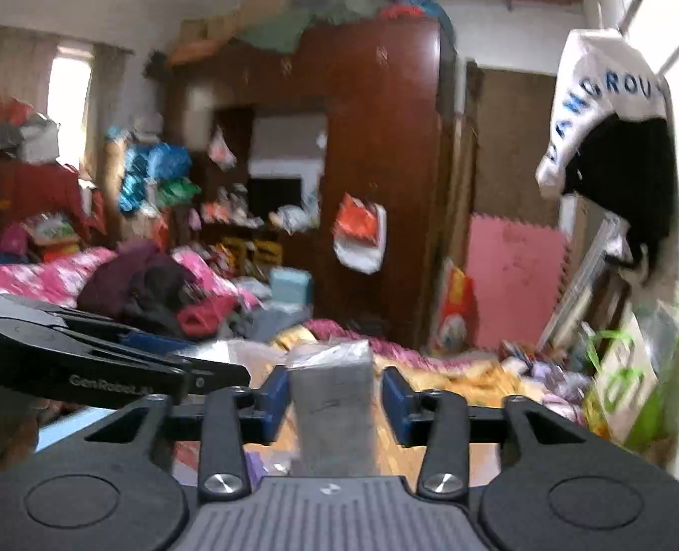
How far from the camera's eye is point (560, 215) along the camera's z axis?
2.343 meters

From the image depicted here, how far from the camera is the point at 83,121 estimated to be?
278.1 cm

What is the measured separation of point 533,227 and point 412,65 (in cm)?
137.3

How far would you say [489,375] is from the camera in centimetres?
108.2

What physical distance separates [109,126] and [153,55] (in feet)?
3.167

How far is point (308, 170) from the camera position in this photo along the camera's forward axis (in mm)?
3102

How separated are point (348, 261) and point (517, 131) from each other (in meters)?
1.571

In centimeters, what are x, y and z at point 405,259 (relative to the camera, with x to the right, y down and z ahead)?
(42.0, -10.2, 236.6)

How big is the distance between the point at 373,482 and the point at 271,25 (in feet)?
10.632

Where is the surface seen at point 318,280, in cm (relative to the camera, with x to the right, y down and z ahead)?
(-15.2, 3.3, 266.7)

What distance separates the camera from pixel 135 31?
290.4cm

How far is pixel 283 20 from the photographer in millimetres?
2454

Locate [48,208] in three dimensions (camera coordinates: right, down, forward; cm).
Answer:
(-234.1, -56.5, 231.6)

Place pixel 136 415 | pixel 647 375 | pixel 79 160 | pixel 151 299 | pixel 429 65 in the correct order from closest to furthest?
pixel 136 415, pixel 647 375, pixel 151 299, pixel 429 65, pixel 79 160

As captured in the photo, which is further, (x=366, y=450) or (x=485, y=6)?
(x=485, y=6)

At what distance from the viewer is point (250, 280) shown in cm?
273.5

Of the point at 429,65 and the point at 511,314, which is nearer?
the point at 429,65

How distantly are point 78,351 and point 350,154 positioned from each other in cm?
247.7

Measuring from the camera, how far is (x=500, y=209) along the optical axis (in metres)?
2.515

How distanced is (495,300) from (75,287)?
2.569 metres

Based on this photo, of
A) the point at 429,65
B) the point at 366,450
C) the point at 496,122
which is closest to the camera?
the point at 366,450

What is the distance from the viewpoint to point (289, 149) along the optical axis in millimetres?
3171

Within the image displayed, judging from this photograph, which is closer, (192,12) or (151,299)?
(151,299)
